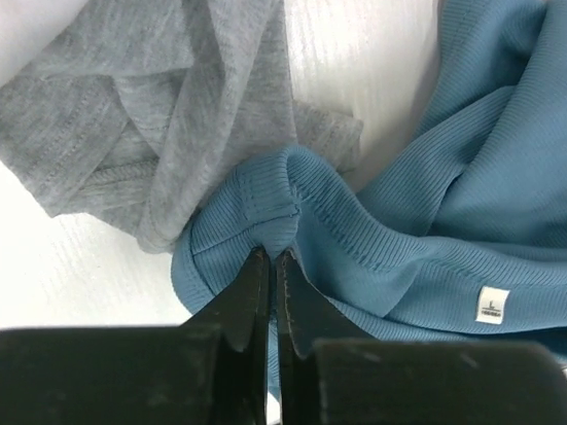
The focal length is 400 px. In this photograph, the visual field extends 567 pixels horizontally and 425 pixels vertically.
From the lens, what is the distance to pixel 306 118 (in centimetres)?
16.2

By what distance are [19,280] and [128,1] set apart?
0.130m

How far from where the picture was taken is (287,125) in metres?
0.156

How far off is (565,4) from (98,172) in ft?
0.634

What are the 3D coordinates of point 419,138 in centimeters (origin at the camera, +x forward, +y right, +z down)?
(16.8, 5.6, -3.1)

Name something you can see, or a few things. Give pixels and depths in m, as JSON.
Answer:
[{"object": "grey garment", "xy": [173, 112], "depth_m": 0.136}, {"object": "small white size label", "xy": [490, 307], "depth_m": 0.171}]

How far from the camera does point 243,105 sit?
145mm

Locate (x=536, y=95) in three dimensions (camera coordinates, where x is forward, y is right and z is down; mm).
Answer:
(150, 94, -44)

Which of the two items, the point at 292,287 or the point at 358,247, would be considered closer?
the point at 292,287

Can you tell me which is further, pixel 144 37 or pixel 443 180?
pixel 443 180

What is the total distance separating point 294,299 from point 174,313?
0.373 feet

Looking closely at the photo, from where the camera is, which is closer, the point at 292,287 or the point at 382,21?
the point at 292,287

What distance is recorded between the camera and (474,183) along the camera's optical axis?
6.22 inches

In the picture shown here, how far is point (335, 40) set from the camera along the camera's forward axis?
0.167m

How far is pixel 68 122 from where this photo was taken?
0.142 m

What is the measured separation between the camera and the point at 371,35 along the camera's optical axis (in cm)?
17.0

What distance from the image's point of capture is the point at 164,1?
0.331 feet

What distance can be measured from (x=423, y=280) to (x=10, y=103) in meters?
0.170
